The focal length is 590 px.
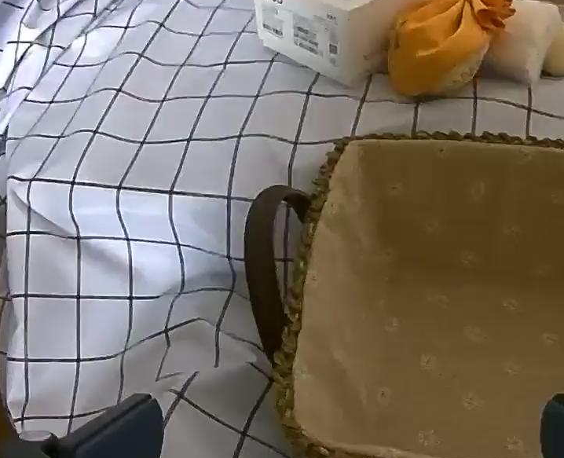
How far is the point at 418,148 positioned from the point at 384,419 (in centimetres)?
14.3

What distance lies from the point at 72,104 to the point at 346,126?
204 millimetres

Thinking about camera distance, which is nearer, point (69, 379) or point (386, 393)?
point (386, 393)

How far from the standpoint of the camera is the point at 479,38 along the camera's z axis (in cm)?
30.7

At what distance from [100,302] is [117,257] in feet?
0.102

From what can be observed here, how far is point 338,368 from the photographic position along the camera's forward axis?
0.253m

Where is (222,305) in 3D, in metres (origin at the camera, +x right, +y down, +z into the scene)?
(-0.034, 0.044, 0.334)

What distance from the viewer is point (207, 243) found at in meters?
0.344

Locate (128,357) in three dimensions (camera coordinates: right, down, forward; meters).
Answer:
(-0.093, 0.075, 0.336)

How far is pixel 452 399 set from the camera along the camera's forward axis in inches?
11.42

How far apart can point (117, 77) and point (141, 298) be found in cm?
16.0

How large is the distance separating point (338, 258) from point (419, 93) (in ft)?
0.401

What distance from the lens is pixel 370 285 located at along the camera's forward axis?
1.026ft

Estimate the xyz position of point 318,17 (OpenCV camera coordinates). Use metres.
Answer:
(0.020, -0.131, 0.346)

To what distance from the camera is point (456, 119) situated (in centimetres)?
32.3

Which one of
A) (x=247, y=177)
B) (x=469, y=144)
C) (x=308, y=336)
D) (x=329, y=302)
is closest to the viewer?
(x=308, y=336)

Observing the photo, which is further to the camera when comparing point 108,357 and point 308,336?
point 108,357

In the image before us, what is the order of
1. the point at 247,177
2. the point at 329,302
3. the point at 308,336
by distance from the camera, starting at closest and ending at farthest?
the point at 308,336, the point at 329,302, the point at 247,177

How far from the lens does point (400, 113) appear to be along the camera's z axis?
0.333 metres

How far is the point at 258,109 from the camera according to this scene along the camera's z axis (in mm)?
361

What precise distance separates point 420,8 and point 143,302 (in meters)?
0.253

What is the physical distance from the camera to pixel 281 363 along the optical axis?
0.222m

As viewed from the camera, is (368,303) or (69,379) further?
(69,379)
